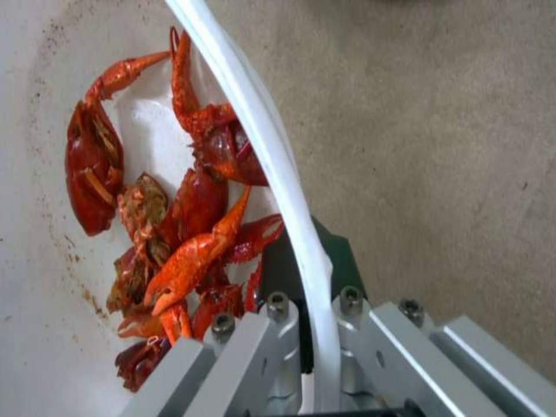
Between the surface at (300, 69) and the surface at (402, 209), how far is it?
37.8 cm.
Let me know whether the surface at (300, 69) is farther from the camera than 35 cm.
Yep.
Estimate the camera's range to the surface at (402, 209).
70.2 cm.
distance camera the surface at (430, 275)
69.0 cm.
